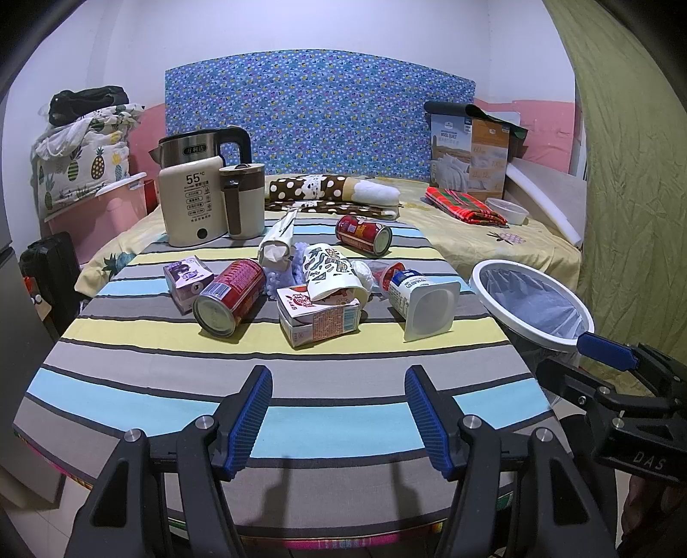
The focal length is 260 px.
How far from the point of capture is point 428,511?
120 millimetres

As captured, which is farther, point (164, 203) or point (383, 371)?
point (164, 203)

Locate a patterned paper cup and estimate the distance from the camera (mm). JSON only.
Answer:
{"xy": [333, 275], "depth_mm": 259}

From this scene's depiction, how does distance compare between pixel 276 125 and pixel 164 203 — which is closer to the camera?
pixel 164 203

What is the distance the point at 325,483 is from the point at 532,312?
48.9 centimetres

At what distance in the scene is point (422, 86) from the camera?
3.806ft

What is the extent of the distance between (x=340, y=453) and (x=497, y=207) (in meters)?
1.290

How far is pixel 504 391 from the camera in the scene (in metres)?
0.201

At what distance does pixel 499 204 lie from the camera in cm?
108.8

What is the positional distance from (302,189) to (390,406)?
80.6 cm

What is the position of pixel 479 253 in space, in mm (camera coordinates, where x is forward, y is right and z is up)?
(706, 416, 143)

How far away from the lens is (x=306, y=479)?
14.0 cm

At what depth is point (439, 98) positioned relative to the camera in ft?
3.952

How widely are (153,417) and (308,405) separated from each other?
0.433ft

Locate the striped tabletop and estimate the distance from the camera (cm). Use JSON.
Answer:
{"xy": [301, 412], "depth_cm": 18.5}

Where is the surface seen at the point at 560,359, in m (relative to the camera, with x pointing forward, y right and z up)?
(0.105, 0.121, -0.032)

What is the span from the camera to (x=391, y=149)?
1.393m

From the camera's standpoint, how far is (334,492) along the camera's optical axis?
134 mm

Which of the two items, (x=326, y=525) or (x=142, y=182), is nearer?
(x=326, y=525)
